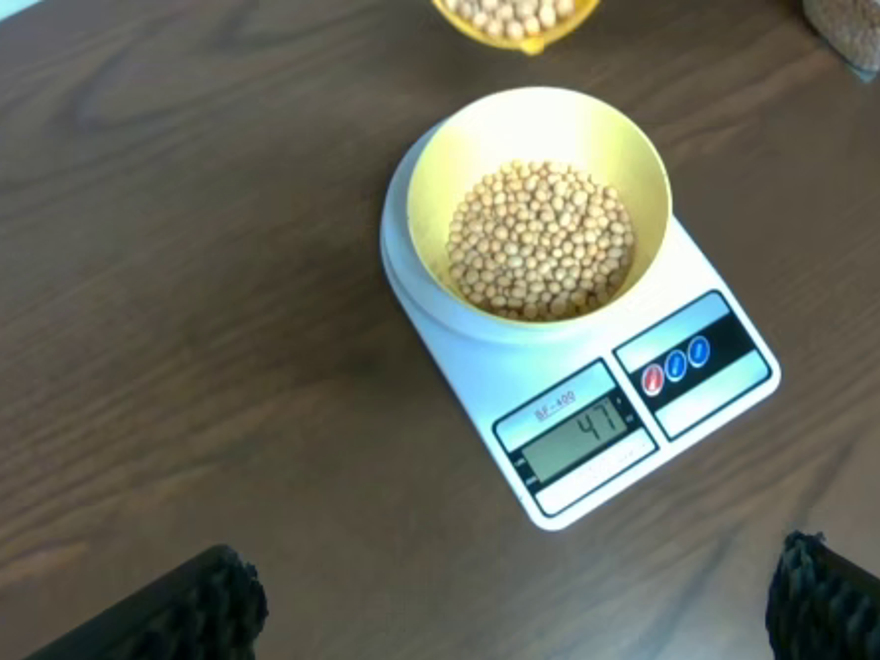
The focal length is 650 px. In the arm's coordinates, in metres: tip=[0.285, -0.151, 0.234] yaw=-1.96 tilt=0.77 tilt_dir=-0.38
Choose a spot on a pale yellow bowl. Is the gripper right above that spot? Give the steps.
Pale yellow bowl: pixel (527, 125)
Where the gripper would land: (519, 573)
Offset right in the image ≈ 0.003 m
Offset up in the image ≈ 0.211 m
Image right, in the arm's axes = (cos(yaw), sin(yaw)) = (cos(-1.96), sin(-1.96)) = (-0.379, -0.925)
Image up, in the arm's axes = (-sin(yaw), cos(yaw)) = (0.925, -0.379)
Move = offset right × image right + offset up × image up = 0.003 × (-0.379, -0.925) + 0.211 × (0.925, -0.379) = (0.194, -0.083) m
Goal = tip + move = (0.285, -0.151) + (0.194, -0.083) = (0.479, -0.234) m
Length of the move = √(0.194² + (-0.083)²) = 0.211 m
Lined up (within 0.02 m)? 0.211 ≥ 0.02, so no
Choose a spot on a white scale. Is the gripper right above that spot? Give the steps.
White scale: pixel (588, 402)
Where the gripper would land: (519, 573)
Offset right in the image ≈ 0.034 m
Offset up in the image ≈ 0.083 m
Image right, in the arm's axes = (cos(yaw), sin(yaw)) = (cos(-1.96), sin(-1.96)) = (-0.379, -0.925)
Image up, in the arm's axes = (-sin(yaw), cos(yaw)) = (0.925, -0.379)
Move = offset right × image right + offset up × image up = 0.034 × (-0.379, -0.925) + 0.083 × (0.925, -0.379) = (0.064, -0.063) m
Goal = tip + move = (0.285, -0.151) + (0.064, -0.063) = (0.349, -0.214) m
Length of the move = √(0.064² + (-0.063)²) = 0.090 m
Lined up (within 0.02 m)? 0.090 ≥ 0.02, so no
